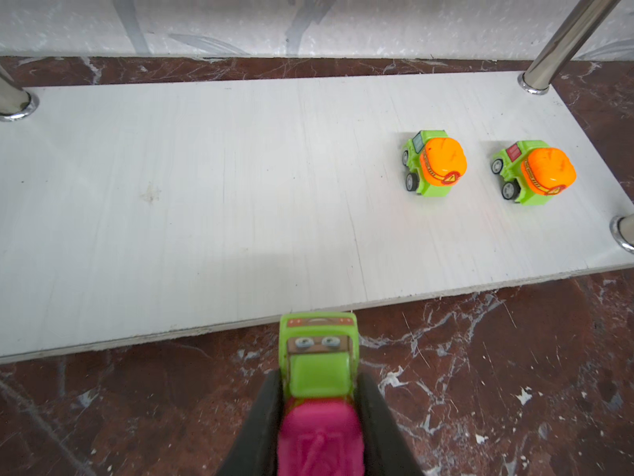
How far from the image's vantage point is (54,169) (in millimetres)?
195

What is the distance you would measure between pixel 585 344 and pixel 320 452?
28.2 centimetres

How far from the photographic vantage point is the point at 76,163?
0.198 meters

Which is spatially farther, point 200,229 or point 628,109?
point 628,109

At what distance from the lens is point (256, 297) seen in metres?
0.167

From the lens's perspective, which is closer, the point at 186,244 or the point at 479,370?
the point at 186,244

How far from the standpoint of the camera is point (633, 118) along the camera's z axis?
34.7 cm

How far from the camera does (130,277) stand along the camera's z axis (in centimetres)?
16.8

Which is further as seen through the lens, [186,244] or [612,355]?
[612,355]

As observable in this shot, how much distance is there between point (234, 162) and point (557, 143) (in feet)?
0.919

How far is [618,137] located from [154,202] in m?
0.531

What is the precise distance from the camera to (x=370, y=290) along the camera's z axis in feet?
0.561

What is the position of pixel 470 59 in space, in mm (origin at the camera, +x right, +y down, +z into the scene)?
(224, -243, 379)

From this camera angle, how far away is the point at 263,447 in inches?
2.51

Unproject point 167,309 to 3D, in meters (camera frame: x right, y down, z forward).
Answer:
(-0.088, 0.040, 0.162)

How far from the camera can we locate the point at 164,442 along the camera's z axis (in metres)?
0.189

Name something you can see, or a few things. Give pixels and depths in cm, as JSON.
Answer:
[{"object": "pink-and-green toy car", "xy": [320, 362], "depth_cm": 8.3}]

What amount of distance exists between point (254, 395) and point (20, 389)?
16.5 cm
